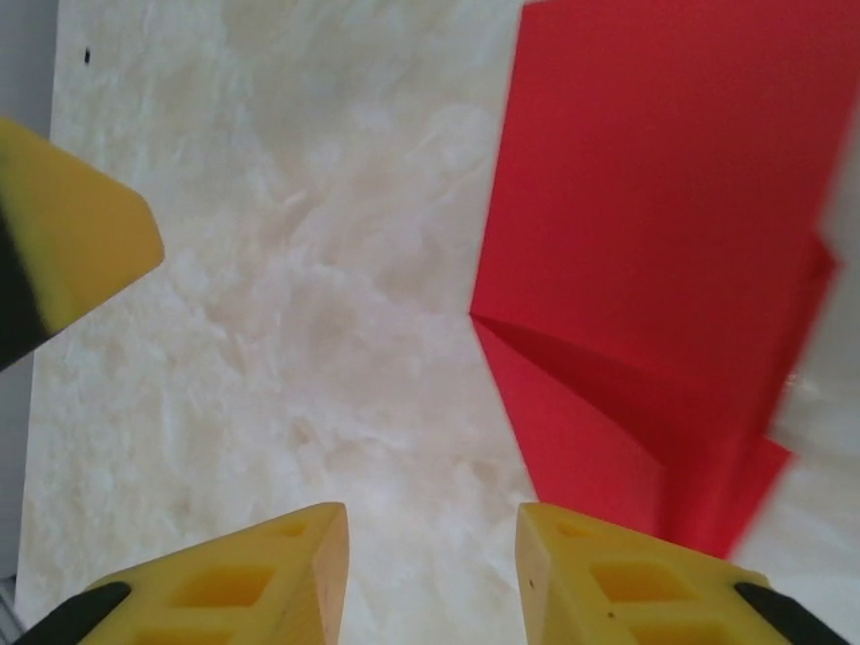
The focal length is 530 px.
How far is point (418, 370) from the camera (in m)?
0.192
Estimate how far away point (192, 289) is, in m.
0.283
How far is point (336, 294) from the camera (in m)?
0.217
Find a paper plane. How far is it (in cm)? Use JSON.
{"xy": [645, 242], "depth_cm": 14.5}
